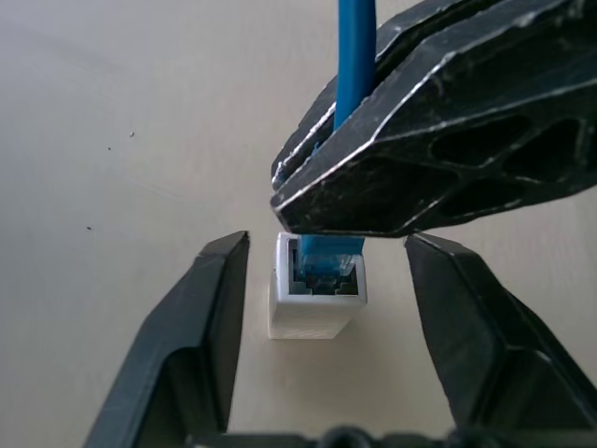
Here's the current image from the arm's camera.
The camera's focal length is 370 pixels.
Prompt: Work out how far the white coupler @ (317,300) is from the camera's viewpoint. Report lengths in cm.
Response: About 9.2 cm.

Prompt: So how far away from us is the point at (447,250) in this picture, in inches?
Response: Its depth is about 3.2 in.

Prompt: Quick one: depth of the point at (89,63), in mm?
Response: The point at (89,63) sits about 149 mm away.

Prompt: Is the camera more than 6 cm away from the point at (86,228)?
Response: Yes

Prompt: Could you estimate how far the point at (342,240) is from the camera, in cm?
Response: About 8.2 cm.

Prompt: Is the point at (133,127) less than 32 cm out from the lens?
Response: Yes

